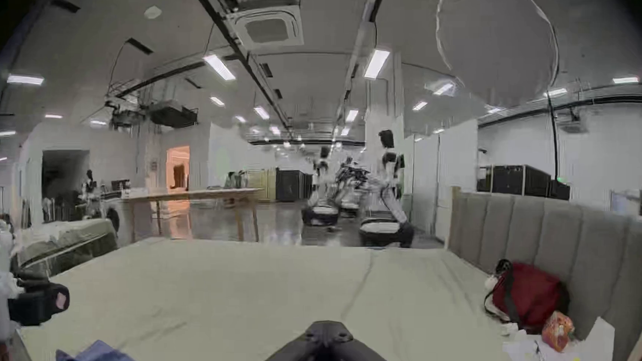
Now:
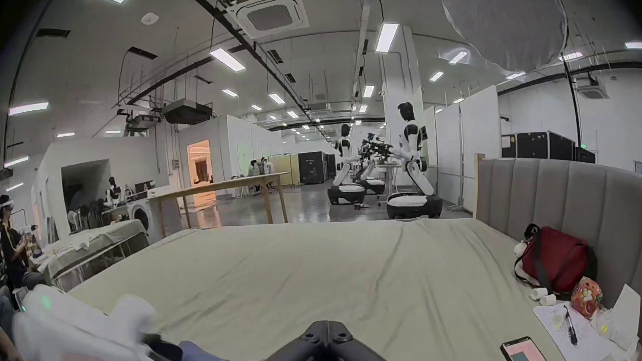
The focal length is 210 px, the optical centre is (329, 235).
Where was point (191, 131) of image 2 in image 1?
[173, 134]
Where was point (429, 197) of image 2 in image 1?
[401, 224]
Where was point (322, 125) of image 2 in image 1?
[303, 144]
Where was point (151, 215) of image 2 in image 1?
[123, 216]
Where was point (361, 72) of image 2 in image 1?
[347, 95]
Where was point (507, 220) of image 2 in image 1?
[479, 253]
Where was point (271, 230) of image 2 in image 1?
[243, 248]
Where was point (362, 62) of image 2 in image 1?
[349, 86]
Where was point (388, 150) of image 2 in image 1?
[365, 175]
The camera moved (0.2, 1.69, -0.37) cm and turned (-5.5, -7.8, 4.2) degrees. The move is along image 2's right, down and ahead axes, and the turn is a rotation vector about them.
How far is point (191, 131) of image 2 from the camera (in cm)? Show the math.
In image 1: (173, 134)
Lens distortion: too large to triangulate
Estimated depth ≈ 611.2 cm
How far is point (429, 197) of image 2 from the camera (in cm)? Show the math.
In image 1: (401, 224)
Lens distortion: too large to triangulate
Estimated depth ≈ 237.4 cm
